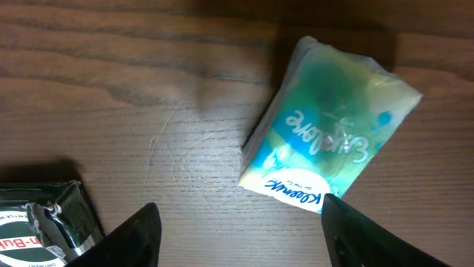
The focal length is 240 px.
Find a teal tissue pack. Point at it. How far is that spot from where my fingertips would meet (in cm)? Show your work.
Where the fingertips would meet: pixel (234, 220), depth: about 9.5 cm
Teal tissue pack: pixel (343, 103), depth: about 9.8 cm
Forward = object depth - fingertip depth = 9.8 - 9.5 = 0.3 cm
Right of the fingertips: about 4.4 cm
Down from the fingertips: about -4.7 cm
Distance = sqrt(forward^2 + right^2 + down^2) = sqrt(0.3^2 + 4.4^2 + (-4.7)^2) = 6.4 cm
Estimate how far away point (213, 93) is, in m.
0.127
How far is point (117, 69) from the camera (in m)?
0.124
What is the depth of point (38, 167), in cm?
15.3
